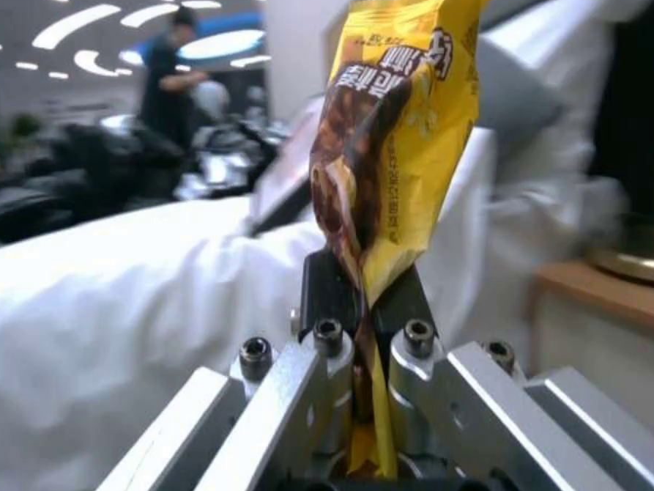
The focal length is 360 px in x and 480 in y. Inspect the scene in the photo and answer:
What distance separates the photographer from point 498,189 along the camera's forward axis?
55.4 cm

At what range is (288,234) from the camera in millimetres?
434

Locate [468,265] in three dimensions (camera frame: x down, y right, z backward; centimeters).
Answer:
(2.1, 19.6, -49.8)

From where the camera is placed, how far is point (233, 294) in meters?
0.413

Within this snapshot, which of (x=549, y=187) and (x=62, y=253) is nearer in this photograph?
(x=62, y=253)

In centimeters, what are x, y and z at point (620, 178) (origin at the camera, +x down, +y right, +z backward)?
(-8.1, 47.1, -57.2)

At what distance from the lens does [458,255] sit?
506mm

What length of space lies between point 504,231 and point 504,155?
0.129 metres

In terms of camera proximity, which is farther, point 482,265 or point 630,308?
point 482,265

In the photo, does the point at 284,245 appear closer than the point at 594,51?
Yes

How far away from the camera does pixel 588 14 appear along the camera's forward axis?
57.4 centimetres

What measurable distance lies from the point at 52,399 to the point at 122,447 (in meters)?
0.083

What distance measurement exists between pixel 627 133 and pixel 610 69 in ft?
0.266

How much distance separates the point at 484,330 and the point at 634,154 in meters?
0.328

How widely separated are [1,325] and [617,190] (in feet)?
2.655

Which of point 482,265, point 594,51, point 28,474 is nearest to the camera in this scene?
point 28,474

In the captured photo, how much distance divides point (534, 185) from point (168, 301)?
530mm

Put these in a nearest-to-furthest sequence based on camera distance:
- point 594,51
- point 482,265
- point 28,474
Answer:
point 28,474
point 482,265
point 594,51

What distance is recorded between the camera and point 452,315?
0.526m

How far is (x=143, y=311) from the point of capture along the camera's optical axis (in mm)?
363

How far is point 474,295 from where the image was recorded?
1.637 ft

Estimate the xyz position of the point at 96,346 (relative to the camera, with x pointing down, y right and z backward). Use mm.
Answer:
(74, -227, -343)

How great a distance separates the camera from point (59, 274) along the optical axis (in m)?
0.328
